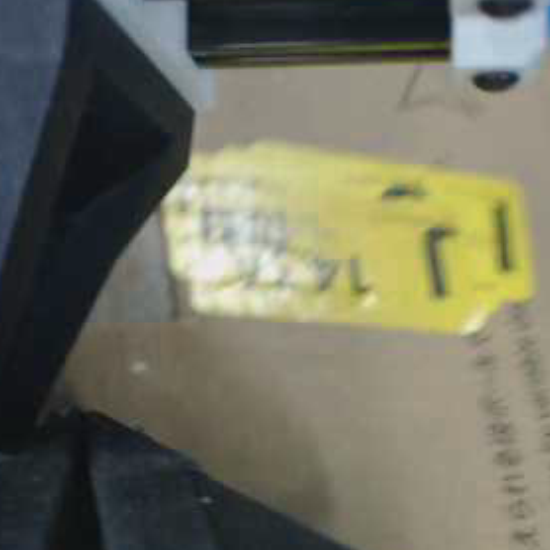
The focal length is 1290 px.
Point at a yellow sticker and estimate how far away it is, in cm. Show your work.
Location: (347, 250)
Opposite edges: (163, 222), (528, 250)
Span in the image = √((528 - 163)² + (250 - 222)²) = 366 px
Actual span ≈ 6.0 cm
Distance = focal length × actual span / span in the image = 1290 × 6.0 / 366 = 21.1 cm
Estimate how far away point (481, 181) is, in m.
0.216
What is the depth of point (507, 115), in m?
0.224
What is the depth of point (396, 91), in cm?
22.4
